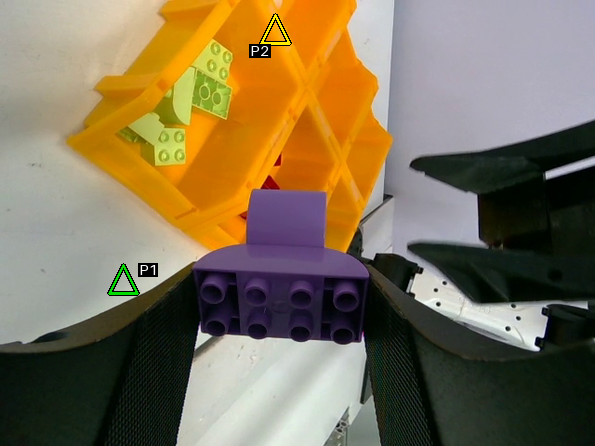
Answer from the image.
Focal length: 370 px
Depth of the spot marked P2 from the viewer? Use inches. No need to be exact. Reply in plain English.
Its depth is about 12 in.

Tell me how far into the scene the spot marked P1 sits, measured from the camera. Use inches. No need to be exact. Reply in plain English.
Somewhere near 13 in.

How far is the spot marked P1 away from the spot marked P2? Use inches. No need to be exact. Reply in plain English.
10 in

